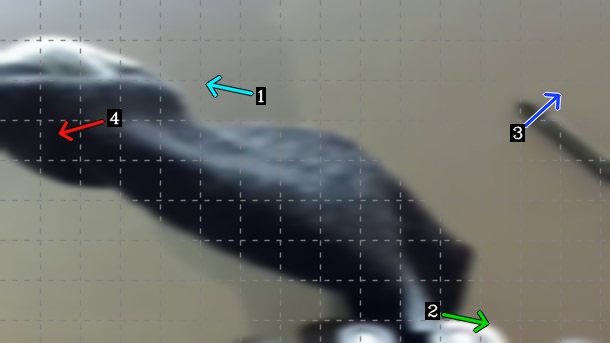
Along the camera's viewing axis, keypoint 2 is 328 millimeters out.
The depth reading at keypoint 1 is 347 millimeters.
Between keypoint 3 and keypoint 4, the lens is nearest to keypoint 4.
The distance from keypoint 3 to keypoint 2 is 119 millimeters.
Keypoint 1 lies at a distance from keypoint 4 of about 208 millimeters.
